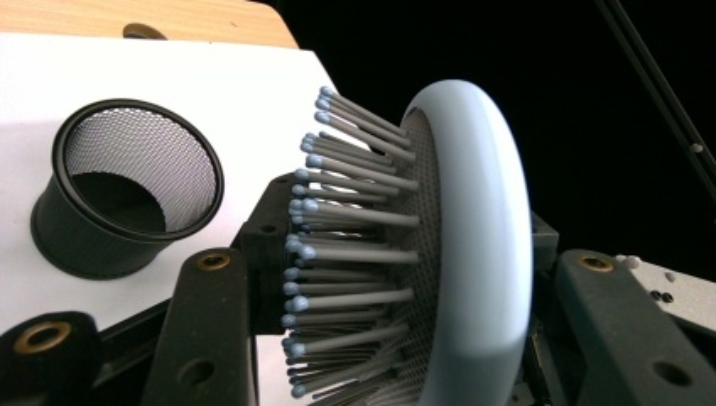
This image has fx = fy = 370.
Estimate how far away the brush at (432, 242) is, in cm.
7.6
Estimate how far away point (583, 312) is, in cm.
6.2
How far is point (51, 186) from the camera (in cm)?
20.6
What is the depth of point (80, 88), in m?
0.296
